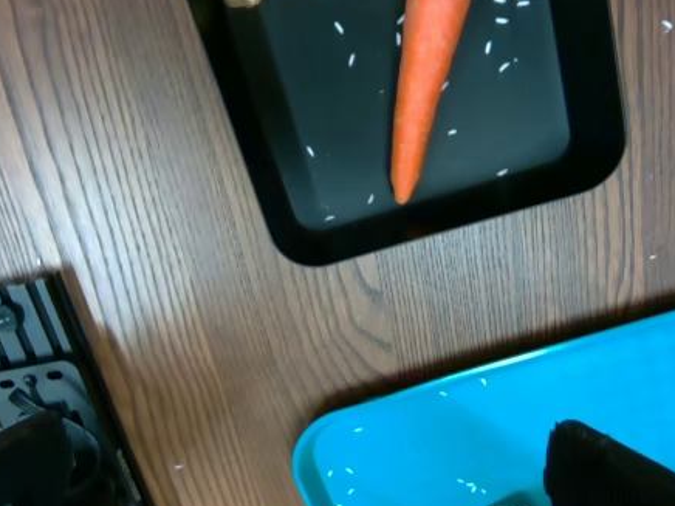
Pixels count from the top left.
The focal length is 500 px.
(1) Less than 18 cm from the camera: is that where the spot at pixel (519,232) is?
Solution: no
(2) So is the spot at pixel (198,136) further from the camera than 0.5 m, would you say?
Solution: no
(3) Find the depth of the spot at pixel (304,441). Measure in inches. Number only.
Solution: 13.2
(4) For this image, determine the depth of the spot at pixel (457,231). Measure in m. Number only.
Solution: 0.312
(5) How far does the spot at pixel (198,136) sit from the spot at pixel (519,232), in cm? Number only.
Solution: 20.1
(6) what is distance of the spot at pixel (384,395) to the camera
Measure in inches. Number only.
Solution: 13.6
